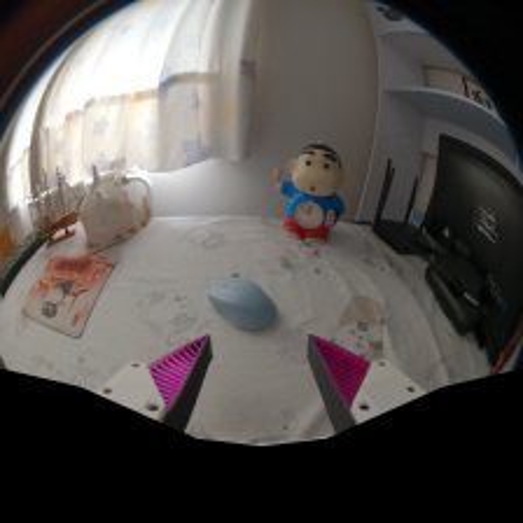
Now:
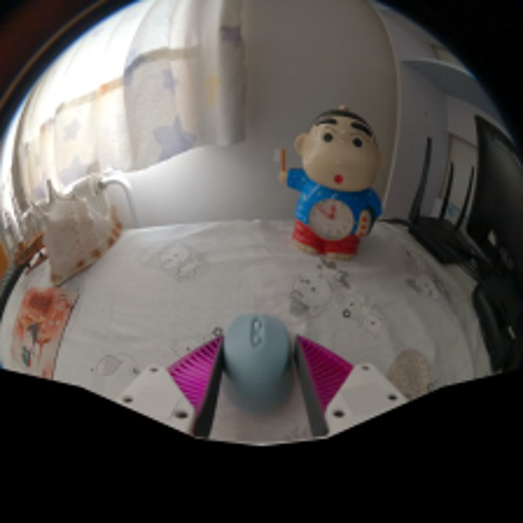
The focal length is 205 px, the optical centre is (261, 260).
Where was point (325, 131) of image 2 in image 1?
[307, 159]
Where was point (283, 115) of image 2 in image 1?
[280, 139]
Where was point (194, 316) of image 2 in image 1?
[220, 267]
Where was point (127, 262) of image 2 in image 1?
[162, 237]
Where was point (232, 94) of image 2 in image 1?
[244, 121]
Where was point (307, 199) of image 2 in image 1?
[293, 201]
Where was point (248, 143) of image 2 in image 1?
[252, 159]
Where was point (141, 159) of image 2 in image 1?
[170, 164]
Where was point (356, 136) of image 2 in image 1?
[325, 162]
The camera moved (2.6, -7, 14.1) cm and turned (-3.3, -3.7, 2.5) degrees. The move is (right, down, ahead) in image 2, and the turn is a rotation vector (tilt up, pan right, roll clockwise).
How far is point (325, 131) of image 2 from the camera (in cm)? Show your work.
Match in image 1: (307, 159)
Lens distortion: too large to triangulate
Estimated depth ≈ 19.9 cm
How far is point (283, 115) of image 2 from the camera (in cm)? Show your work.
Match in image 1: (280, 139)
Lens distortion: too large to triangulate
Estimated depth ≈ 43.3 cm
